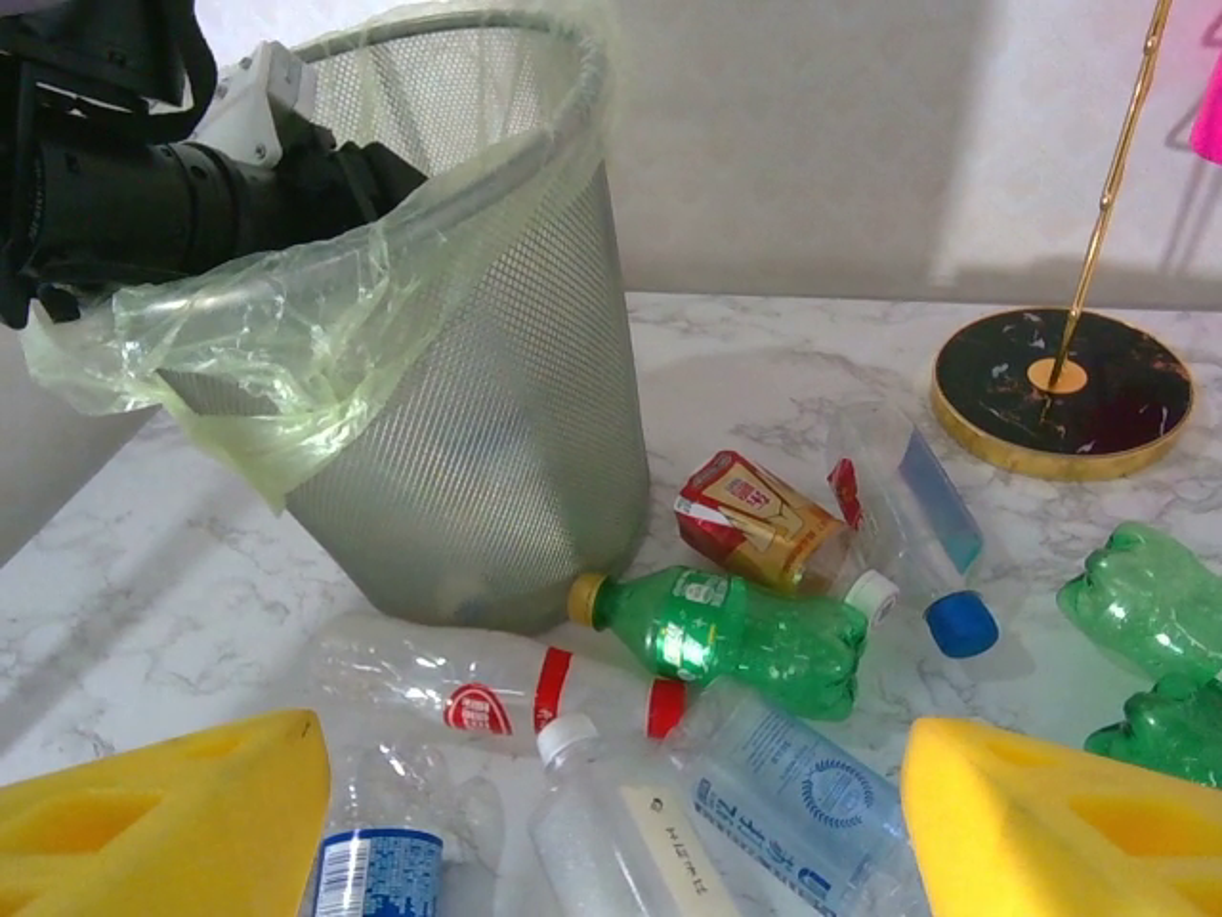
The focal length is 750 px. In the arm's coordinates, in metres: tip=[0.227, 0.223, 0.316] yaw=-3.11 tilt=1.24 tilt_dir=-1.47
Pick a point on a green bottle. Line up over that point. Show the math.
Green bottle: pixel (697, 625)
Going straight down, the gripper lands: below the picture
Offset right in the picture ≈ -0.007 m
Offset up in the picture ≈ 0.176 m
Picture right, in the arm's axes = (cos(yaw), sin(yaw)) = (cos(-3.11), sin(-3.11)) = (-1.000, -0.032)
Picture up, in the arm's axes = (-sin(yaw), cos(yaw)) = (0.032, -1.000)
Move = offset right * picture right + offset up * picture up = -0.007 * (-1.000, -0.032) + 0.176 * (0.032, -1.000) = (0.013, -0.176) m
Goal = tip + move = (0.227, 0.223) + (0.013, -0.176) = (0.240, 0.047) m
Distance to move = sqrt(0.013^2 + (-0.176)^2) = 0.176 m
Lined up already (within 0.02 m)? 0.176 >= 0.02, so no
